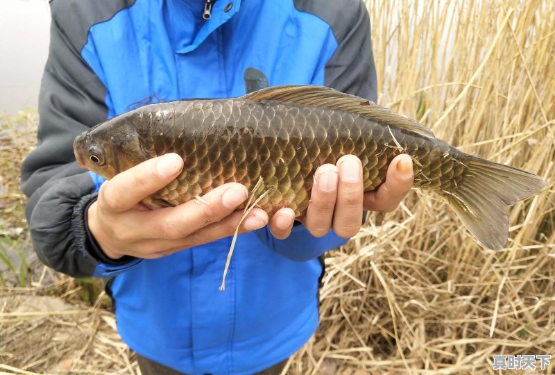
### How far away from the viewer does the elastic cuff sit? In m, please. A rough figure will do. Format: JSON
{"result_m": 0.49}

